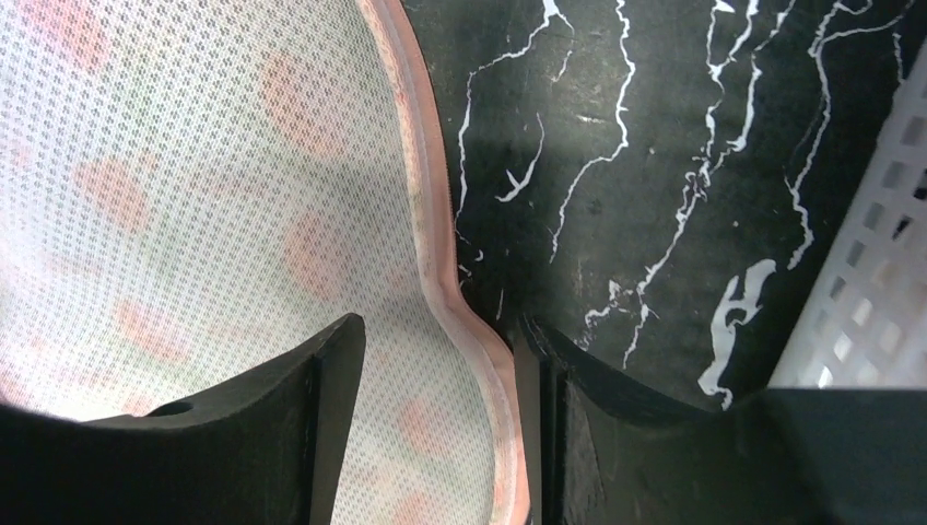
### side-to-side offset of the white basket @ column 857, row 343 from fingertips
(Unit: meters) Tell me briefly.
Just about 0.102 m right.

